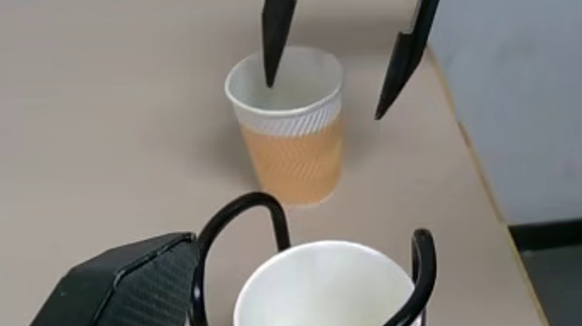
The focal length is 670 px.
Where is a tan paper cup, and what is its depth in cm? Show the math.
Position in the image: (291, 127)
Endpoints: (241, 125), (340, 125)
Size in the image = 340 - 241 = 99 px
Real size: about 6.1 cm
Depth = focal length * real size / size in the image = 670 * 6.1 / 99 = 41.3 cm
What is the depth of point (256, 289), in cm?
27.6
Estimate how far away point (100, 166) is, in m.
0.484
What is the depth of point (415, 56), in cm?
37.5
